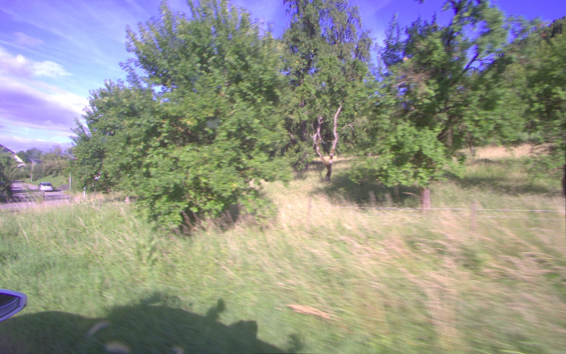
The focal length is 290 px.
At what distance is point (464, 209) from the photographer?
384 inches

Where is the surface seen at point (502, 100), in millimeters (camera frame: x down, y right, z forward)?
(-2198, 6151, 8111)

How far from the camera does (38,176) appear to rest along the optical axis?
7221 cm

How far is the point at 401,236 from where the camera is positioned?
6849mm

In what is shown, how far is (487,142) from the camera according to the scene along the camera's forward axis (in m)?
9.67

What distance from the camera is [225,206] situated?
6958 mm

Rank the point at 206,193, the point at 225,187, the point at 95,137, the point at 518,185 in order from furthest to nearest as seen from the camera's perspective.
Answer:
the point at 95,137 → the point at 518,185 → the point at 206,193 → the point at 225,187

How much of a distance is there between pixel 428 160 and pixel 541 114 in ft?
17.4

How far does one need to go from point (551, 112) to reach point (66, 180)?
230 feet

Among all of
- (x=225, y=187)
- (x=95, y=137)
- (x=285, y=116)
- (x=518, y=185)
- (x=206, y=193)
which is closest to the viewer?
(x=225, y=187)

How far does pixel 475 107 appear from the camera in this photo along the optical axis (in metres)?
8.48

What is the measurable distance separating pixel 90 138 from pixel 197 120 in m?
15.1

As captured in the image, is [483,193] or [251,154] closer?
[251,154]

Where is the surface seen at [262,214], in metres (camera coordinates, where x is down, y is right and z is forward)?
(0.70, -0.49, 6.65)

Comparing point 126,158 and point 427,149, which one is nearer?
point 126,158

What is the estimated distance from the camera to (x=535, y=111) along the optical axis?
420 inches

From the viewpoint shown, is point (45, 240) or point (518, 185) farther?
point (518, 185)

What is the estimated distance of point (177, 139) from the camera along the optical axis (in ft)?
28.2

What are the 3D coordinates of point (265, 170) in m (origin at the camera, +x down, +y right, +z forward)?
(-0.26, -0.40, 6.64)

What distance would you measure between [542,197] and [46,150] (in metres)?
94.4

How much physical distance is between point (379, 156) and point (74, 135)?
56.9ft

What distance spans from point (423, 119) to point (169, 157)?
324 inches

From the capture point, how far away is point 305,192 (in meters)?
15.9
